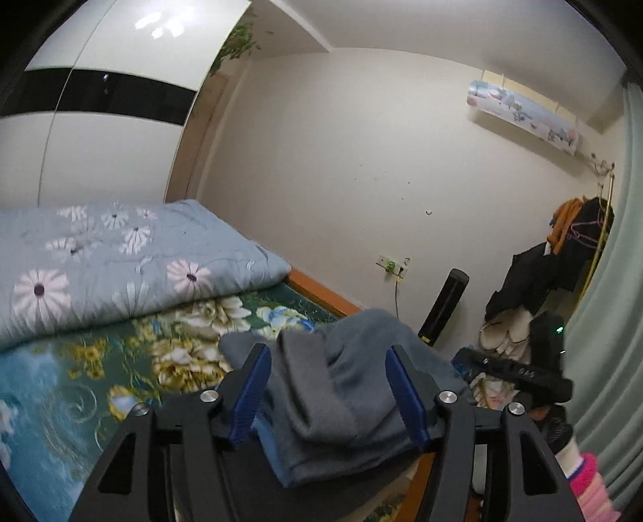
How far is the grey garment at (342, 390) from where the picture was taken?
0.6 ft.

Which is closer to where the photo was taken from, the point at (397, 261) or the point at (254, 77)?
The point at (397, 261).

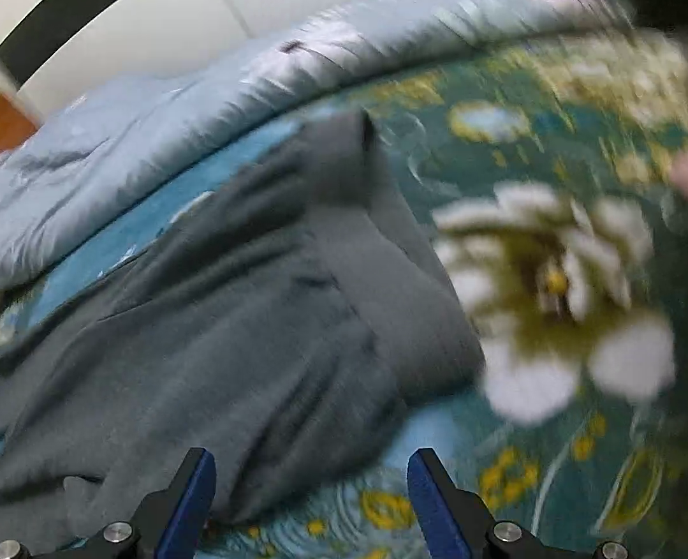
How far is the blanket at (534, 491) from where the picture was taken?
0.4 ft.

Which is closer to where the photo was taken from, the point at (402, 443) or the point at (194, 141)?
The point at (402, 443).

